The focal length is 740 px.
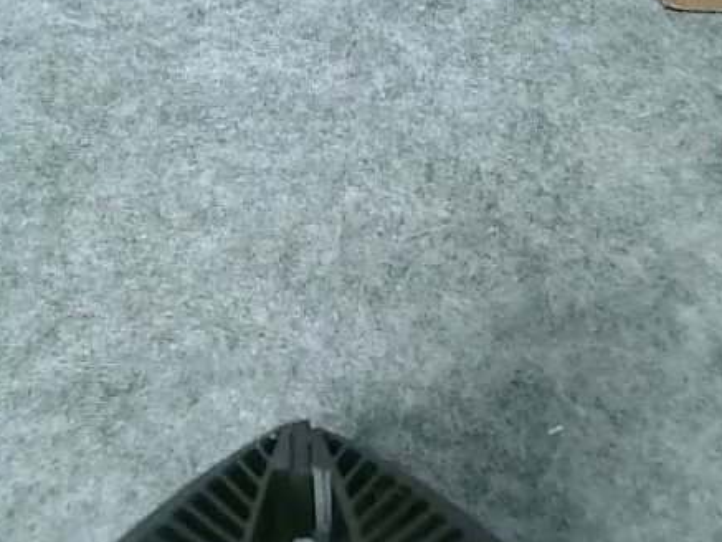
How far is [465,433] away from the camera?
168 mm

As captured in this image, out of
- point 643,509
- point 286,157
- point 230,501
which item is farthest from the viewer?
point 286,157

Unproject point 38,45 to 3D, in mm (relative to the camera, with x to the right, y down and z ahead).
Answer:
(-90, -63, 213)

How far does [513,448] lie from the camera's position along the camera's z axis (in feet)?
0.549

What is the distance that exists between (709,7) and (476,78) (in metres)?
0.079

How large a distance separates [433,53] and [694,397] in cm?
11.8

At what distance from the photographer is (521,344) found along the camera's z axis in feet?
0.588

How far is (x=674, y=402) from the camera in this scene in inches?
6.89

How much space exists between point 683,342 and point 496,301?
1.82 inches

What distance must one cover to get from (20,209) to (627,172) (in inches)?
6.24

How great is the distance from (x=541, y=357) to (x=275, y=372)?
0.064 metres

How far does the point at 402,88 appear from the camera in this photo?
214 mm

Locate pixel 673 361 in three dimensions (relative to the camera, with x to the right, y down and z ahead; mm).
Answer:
(75, 22, 180)

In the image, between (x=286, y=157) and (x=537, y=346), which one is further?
(x=286, y=157)

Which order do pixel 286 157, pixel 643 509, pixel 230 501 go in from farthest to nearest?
1. pixel 286 157
2. pixel 643 509
3. pixel 230 501

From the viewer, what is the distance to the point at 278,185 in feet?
0.645

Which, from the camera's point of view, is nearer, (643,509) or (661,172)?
(643,509)

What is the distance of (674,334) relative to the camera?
0.600ft

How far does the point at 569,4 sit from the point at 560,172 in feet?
0.205

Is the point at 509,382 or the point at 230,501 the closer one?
the point at 230,501

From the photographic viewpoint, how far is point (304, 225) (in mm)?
191

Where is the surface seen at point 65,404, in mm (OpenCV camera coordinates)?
(-66, 30, 166)

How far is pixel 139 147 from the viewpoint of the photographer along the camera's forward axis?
7.84 inches
